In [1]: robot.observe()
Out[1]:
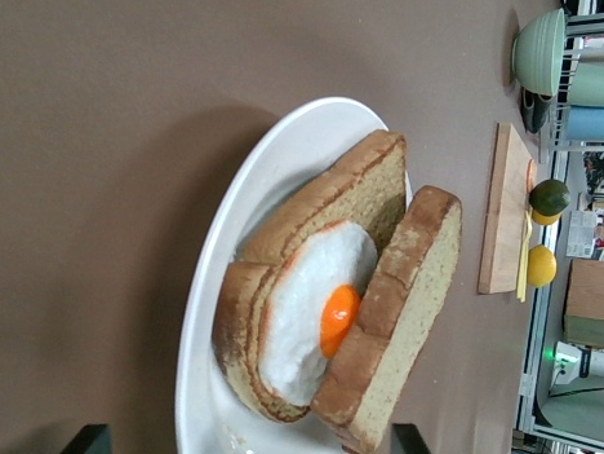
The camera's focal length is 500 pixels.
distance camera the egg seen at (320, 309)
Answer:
22.5 cm.
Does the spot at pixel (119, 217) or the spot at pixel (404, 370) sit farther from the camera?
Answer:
The spot at pixel (404, 370).
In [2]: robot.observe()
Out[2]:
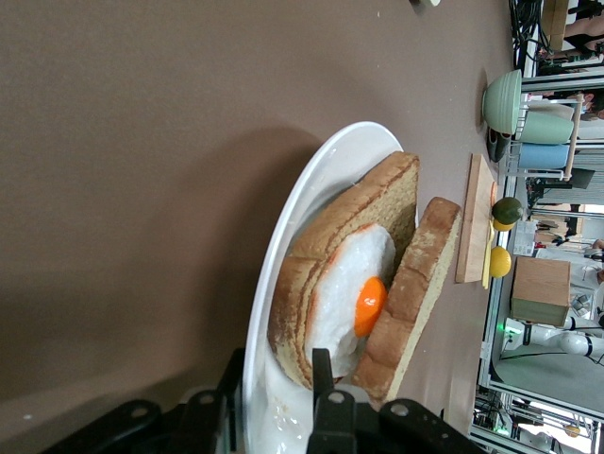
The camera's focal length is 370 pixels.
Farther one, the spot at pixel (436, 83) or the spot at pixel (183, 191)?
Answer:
The spot at pixel (436, 83).
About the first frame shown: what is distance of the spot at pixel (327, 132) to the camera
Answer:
23.4 cm.
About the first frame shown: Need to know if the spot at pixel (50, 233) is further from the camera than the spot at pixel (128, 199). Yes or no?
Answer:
No.
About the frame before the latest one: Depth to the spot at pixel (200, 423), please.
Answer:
16.5 cm.
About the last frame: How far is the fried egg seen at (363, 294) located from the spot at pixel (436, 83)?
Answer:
32.8 cm.
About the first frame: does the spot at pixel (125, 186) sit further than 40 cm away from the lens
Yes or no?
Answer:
No.
